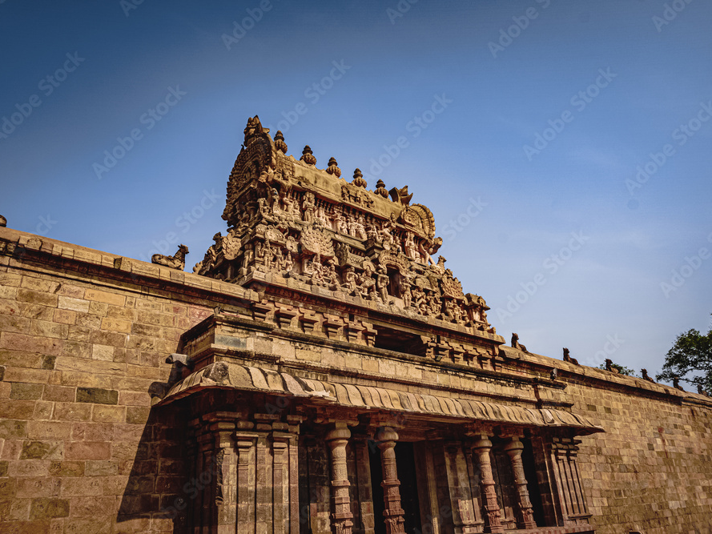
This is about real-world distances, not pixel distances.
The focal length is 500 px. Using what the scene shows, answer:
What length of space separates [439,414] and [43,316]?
292 inches

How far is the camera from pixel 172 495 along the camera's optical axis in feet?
27.6

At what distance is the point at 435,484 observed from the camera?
39.0 ft

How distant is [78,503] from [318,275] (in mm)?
8479

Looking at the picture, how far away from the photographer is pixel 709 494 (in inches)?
825

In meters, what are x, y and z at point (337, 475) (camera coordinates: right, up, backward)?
(-0.33, -3.68, -8.82)

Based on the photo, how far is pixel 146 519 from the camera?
315 inches

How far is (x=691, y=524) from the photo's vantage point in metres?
19.1

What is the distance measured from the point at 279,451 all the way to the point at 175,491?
2.06 m

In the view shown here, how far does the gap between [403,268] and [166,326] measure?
9359 mm

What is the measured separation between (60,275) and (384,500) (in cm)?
729

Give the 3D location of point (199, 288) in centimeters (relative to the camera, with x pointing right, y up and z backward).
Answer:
(-331, -46, -1051)

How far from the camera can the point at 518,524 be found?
1193cm

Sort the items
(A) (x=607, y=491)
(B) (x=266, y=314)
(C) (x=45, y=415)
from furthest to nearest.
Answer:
(A) (x=607, y=491) → (B) (x=266, y=314) → (C) (x=45, y=415)

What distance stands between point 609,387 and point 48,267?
1923 centimetres

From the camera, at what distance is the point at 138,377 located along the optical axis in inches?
351

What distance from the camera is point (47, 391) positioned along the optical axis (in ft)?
25.8

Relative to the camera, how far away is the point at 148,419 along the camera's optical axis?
8691 mm

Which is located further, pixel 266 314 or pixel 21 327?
pixel 266 314

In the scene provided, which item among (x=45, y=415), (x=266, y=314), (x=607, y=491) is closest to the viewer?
(x=45, y=415)

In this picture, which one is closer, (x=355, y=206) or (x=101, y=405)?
(x=101, y=405)

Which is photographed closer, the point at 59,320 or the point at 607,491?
the point at 59,320

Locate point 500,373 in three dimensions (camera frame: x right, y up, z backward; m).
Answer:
(3.59, -2.65, -12.51)
